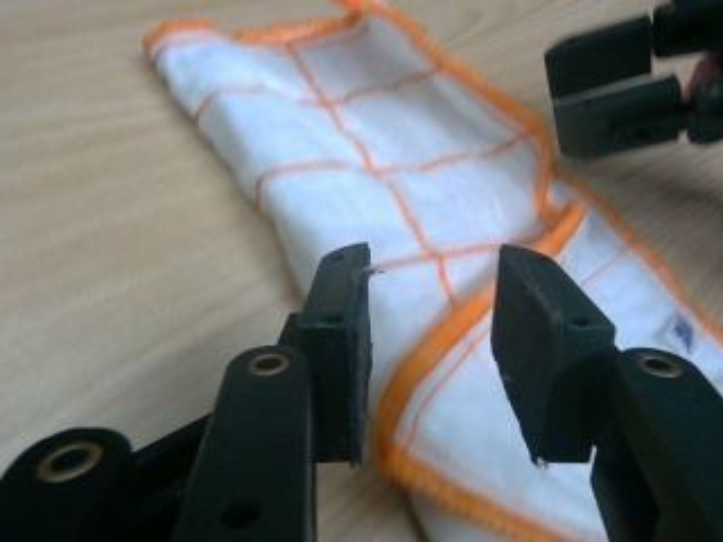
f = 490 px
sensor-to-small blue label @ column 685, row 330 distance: 192 mm
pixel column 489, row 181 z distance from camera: 212 mm
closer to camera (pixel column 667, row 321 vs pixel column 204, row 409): Pixel column 204, row 409
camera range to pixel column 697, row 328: 195 mm
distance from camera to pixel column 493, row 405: 146 mm
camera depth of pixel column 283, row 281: 165 mm
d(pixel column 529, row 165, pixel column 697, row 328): 100 mm
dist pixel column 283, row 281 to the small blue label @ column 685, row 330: 161 mm
